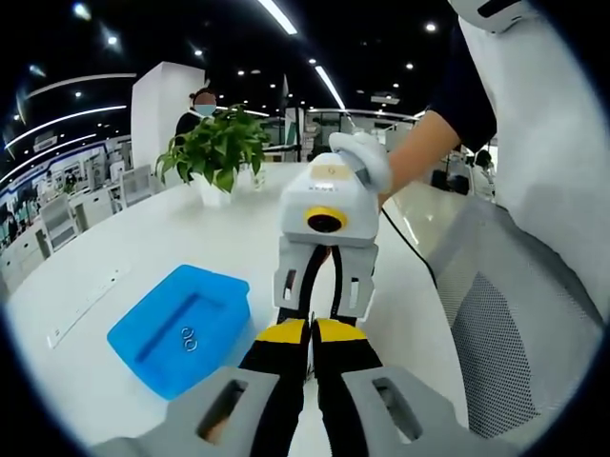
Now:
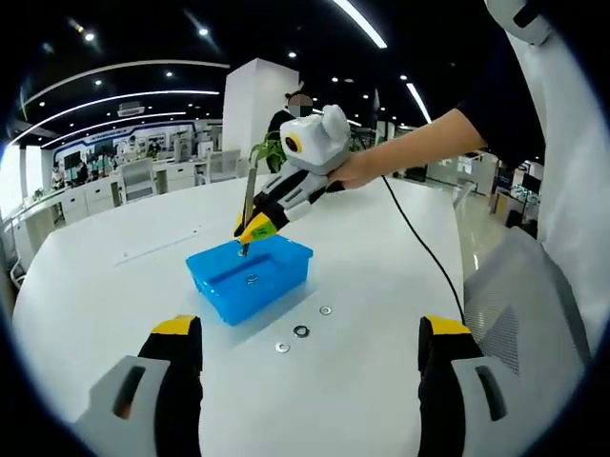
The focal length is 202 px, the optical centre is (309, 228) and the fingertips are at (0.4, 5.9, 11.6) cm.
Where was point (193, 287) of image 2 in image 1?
[125, 367]
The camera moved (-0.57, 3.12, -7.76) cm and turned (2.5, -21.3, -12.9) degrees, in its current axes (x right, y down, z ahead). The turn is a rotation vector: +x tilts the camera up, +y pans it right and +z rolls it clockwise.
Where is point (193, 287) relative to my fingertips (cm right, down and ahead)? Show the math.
Match in image 1: (125, 367)
Lens distortion: too large to triangulate
Depth ~ 27.9 cm
Right of the camera ~ -18.9 cm
Down from the camera ~ 9.5 cm
From the fingertips = (right, down, depth) - fingertips = (-18.9, 9.5, 27.9) - (0.4, 5.9, 11.6) = (-19.3, 3.6, 16.3) cm
If I closed now, would that point be between the fingertips? no
